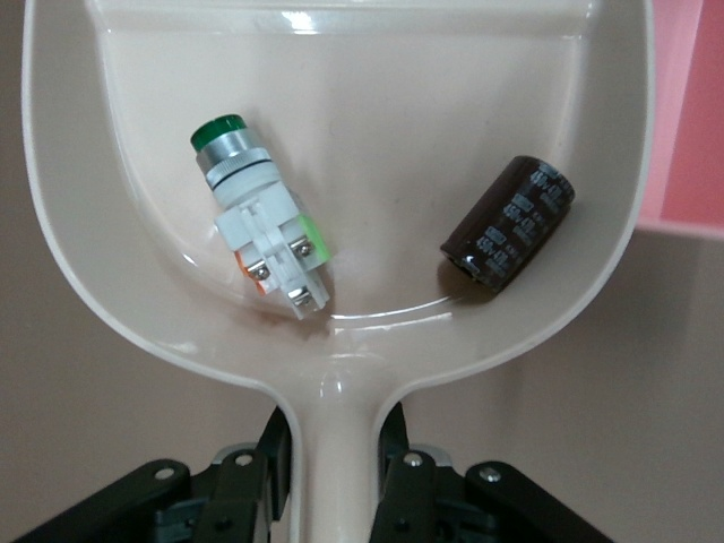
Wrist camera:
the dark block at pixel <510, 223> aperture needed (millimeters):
34
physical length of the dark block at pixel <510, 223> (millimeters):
58
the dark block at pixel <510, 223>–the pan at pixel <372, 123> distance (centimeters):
7.7
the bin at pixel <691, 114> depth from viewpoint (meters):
0.308
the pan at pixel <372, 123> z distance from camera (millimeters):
201
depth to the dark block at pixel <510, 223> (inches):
7.5
